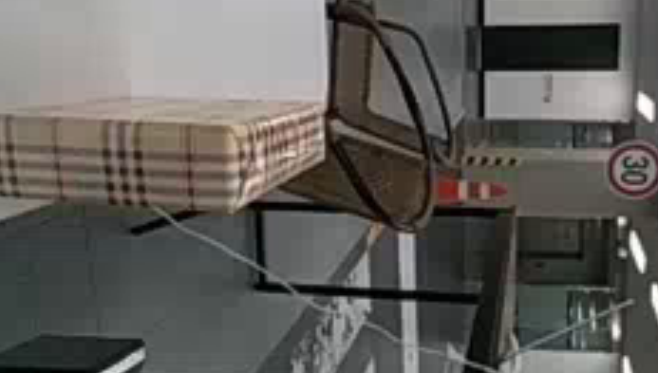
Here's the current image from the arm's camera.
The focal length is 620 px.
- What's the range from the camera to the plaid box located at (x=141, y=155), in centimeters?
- 22.1 cm.
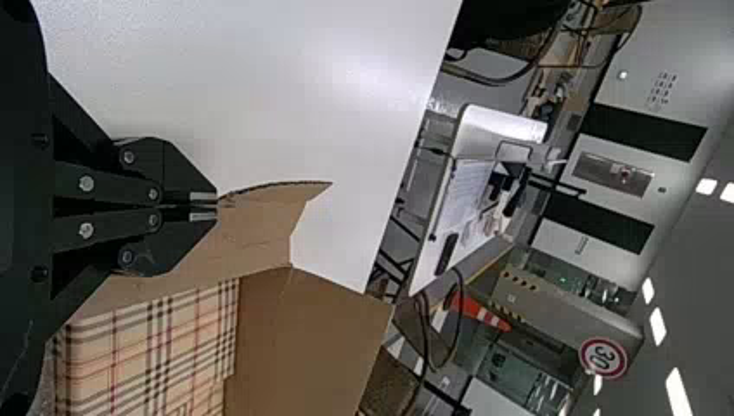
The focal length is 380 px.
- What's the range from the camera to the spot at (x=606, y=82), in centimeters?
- 804.7 cm.
